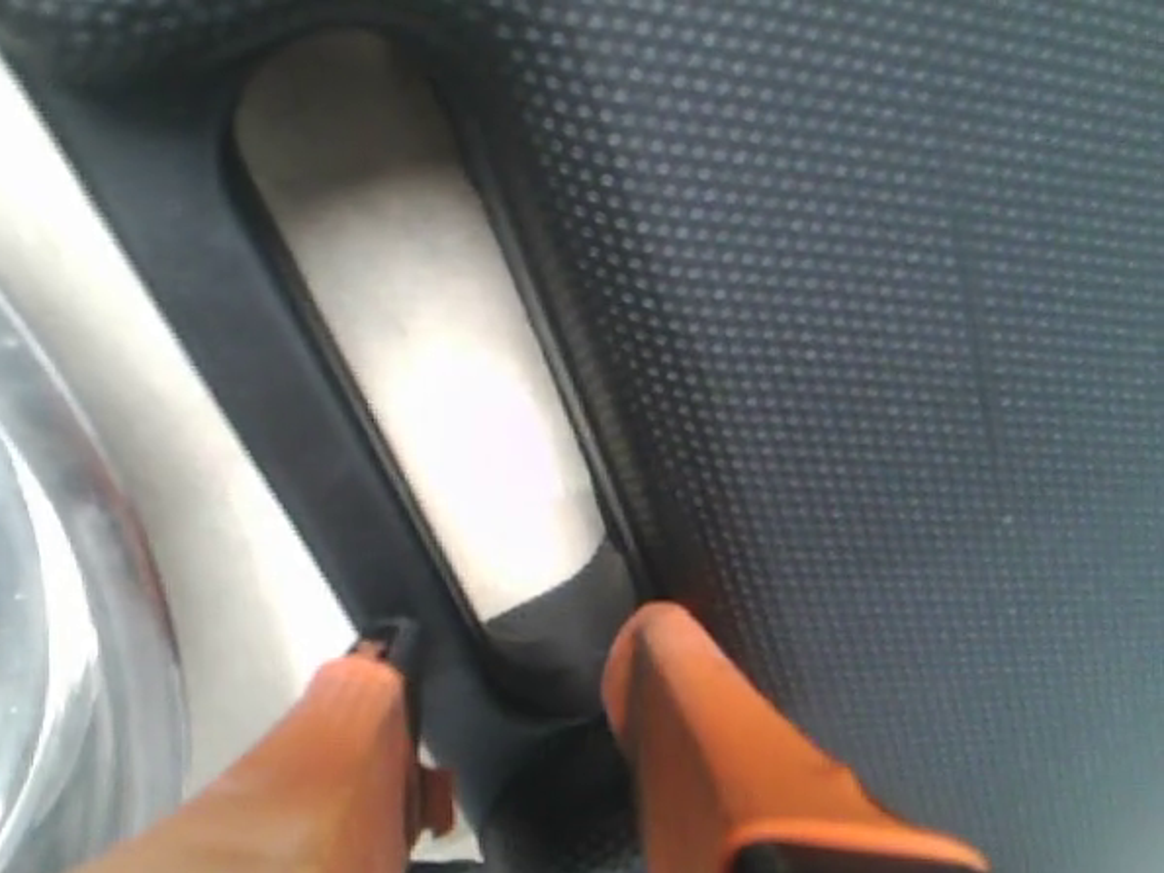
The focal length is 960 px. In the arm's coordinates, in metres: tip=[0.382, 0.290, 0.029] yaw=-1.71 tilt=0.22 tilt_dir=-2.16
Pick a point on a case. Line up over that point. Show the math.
Case: pixel (889, 294)
Going straight down, the gripper lands at: (489, 547)
Error right in the picture ≈ 0.047 m
Error up in the picture ≈ 0.044 m
Picture right, in the arm's axes = (cos(yaw), sin(yaw)) = (cos(-1.71), sin(-1.71)) = (-0.139, -0.990)
Picture up, in the arm's axes = (-sin(yaw), cos(yaw)) = (0.990, -0.139)
Move = error right * picture right + error up * picture up = 0.047 * (-0.139, -0.990) + 0.044 * (0.990, -0.139) = (0.037, -0.053) m
Target = tip + move = (0.382, 0.290) + (0.037, -0.053) = (0.419, 0.237) m
Distance to move = sqrt(0.037^2 + (-0.053)^2) = 0.065 m
Lined up already (within 0.02 m)? 0.065 >= 0.02, so no
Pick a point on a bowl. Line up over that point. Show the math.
Bowl: pixel (10, 590)
Going straight down, the gripper lands at: (489, 547)
Error right in the picture ≈ -0.069 m
Error up in the picture ≈ -0.005 m
Picture right, in the arm's axes = (cos(yaw), sin(yaw)) = (cos(-1.71), sin(-1.71)) = (-0.139, -0.990)
Picture up, in the arm's axes = (-sin(yaw), cos(yaw)) = (0.990, -0.139)
Move = error right * picture right + error up * picture up = -0.069 * (-0.139, -0.990) + (-0.005) * (0.990, -0.139) = (0.005, 0.069) m
Target = tip + move = (0.382, 0.290) + (0.005, 0.069) = (0.387, 0.359) m
Distance to move = sqrt(0.005^2 + 0.069^2) = 0.069 m
Lined up already (within 0.02 m)? 0.069 >= 0.02, so no
